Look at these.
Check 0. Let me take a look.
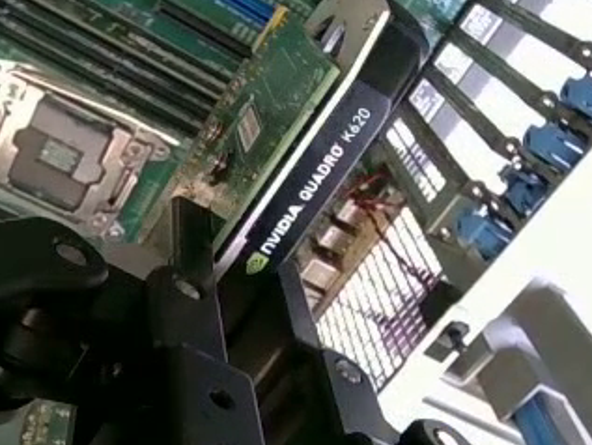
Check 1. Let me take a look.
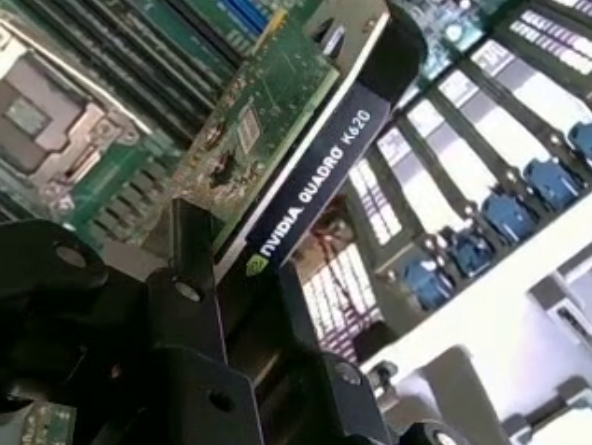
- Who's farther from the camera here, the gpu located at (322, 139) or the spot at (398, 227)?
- the spot at (398, 227)
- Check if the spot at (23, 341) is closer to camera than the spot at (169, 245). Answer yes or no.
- yes
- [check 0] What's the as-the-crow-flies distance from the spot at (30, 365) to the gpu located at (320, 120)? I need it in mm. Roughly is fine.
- ~63 millimetres
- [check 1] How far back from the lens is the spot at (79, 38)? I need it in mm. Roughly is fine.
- ~363 millimetres
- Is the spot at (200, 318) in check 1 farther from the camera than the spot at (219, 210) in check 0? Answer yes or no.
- no
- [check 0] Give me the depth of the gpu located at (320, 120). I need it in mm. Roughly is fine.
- ~128 millimetres
